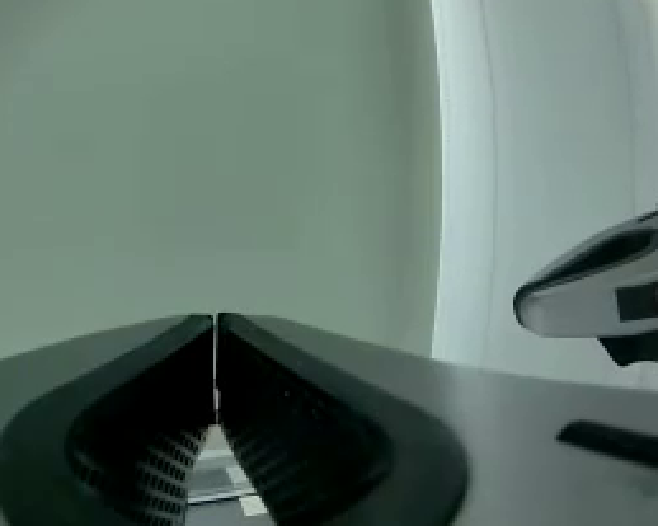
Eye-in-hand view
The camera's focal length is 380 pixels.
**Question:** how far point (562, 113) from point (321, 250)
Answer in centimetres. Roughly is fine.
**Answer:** 28 cm

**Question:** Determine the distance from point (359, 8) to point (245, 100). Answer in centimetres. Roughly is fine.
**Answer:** 18 cm

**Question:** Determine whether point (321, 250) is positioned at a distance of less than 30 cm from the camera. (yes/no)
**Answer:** No

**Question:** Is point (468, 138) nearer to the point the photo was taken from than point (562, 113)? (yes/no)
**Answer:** No

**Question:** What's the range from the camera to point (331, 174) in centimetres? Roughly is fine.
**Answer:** 40 cm

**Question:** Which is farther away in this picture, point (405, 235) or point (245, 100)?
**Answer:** Point (405, 235)

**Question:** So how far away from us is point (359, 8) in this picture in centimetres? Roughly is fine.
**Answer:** 37 cm

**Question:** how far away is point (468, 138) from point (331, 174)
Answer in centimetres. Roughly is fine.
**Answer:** 18 cm

